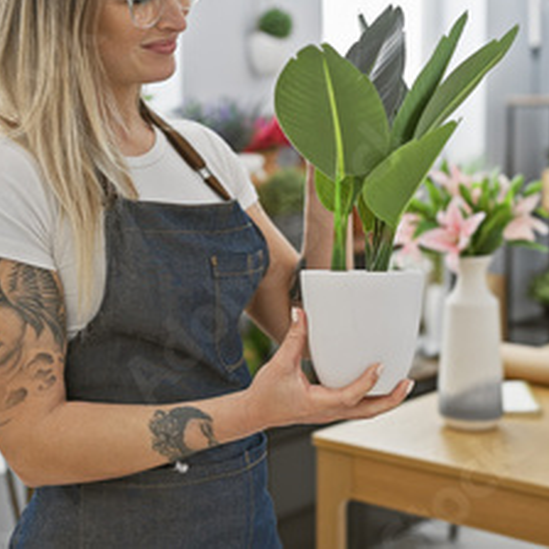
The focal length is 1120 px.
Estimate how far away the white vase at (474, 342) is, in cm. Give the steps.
Opposite edges: (470, 255), (469, 428)
True span ≈ 33.4 cm
Span in the image = sqrt((470 - 469)^2 + (428 - 255)^2) = 173 px
Depth = focal length * true span / span in the image = 1120 * 33.4 / 173 = 216.2 cm
